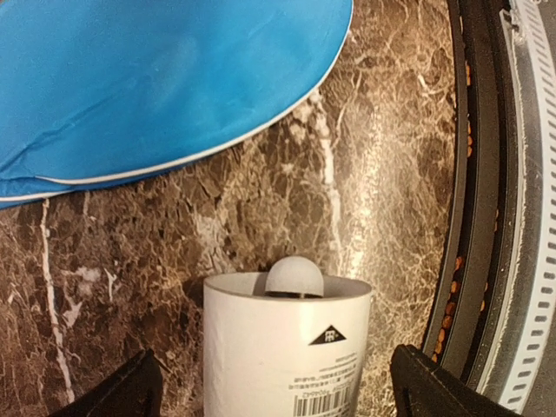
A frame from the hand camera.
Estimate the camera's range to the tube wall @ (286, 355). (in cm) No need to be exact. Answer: About 8 centimeters.
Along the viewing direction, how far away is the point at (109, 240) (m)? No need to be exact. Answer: Somewhere near 0.15 meters.
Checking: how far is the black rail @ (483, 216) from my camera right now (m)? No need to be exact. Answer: Its depth is about 0.15 meters.
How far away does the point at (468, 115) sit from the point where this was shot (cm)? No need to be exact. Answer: Close to 16 centimeters.
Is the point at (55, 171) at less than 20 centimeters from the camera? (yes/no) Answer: yes
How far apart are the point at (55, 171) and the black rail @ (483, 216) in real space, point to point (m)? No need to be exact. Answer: The distance is about 0.25 meters.
